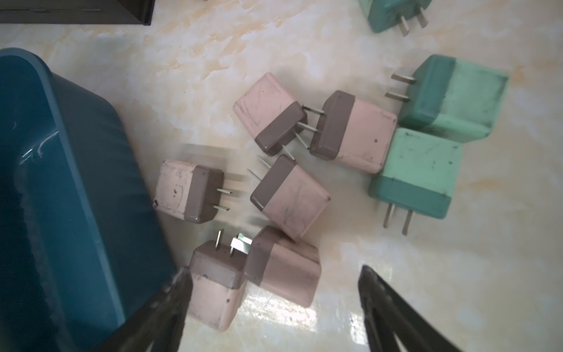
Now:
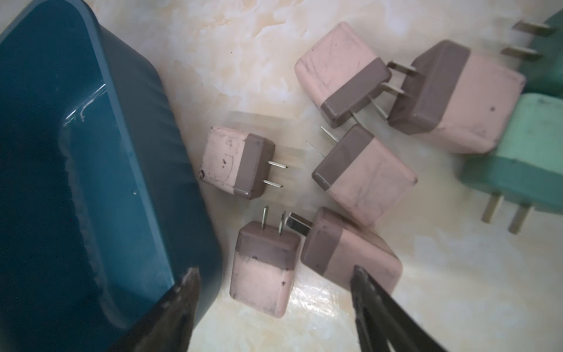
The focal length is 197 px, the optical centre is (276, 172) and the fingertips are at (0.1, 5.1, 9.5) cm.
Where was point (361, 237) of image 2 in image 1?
[290, 248]
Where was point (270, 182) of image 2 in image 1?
[217, 206]
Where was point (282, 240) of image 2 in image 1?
[229, 258]
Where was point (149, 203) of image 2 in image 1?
[98, 236]
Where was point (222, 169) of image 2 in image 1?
[173, 198]
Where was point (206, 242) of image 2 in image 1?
[161, 266]
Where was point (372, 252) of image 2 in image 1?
[297, 261]
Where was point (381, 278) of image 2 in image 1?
[304, 281]
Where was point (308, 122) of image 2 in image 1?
[251, 151]
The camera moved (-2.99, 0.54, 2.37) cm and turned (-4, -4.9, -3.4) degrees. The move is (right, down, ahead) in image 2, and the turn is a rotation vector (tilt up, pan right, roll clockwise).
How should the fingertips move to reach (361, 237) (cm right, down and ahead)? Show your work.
In image 1: (290, 248)
Lens distortion: small
With the camera's turn undone = (290, 248) rotated by (4, 4.9, 3.4) degrees = (302, 234)
Parallax in x = 302 − 361 = -59 px
Pixels from centre = 302 − 276 = 26 px
Depth = (focal length × move right − pixels from centre × move ahead) / parallax = (197 × (-2.99) − 26 × 2.37) / (-59) = (-589.03 − 61.62) / (-59) = -650.65 / (-59) = 11.0 cm
Right of the camera ≈ 4.7 cm
Down from the camera ≈ 3.4 cm
Offset = (right, down, depth) − fingertips = (4.7, 3.4, 11.0) − (0.1, 5.1, 9.5) = (4.6, -1.7, 1.5) cm
Would closing now pinch that exact spot? no
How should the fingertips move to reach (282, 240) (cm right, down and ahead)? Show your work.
In image 1: (229, 258)
Lens distortion: small
With the camera's turn undone = (229, 258) rotated by (4, 4.9, 3.4) degrees = (243, 238)
Parallax in x = 243 − 282 = -39 px
Pixels from centre = 243 − 276 = -33 px
Depth = (focal length × move right − pixels from centre × move ahead) / parallax = (197 × (-2.99) − (-33) × 2.37) / (-39) = (-589.03 − (-78.21)) / (-39) = -510.82 / (-39) = 13.1 cm
Right of the camera ≈ 0.4 cm
Down from the camera ≈ 4.2 cm
Offset = (right, down, depth) − fingertips = (0.4, 4.2, 13.1) − (0.1, 5.1, 9.5) = (0.3, -0.9, 3.6) cm
Would closing now pinch that exact spot? no
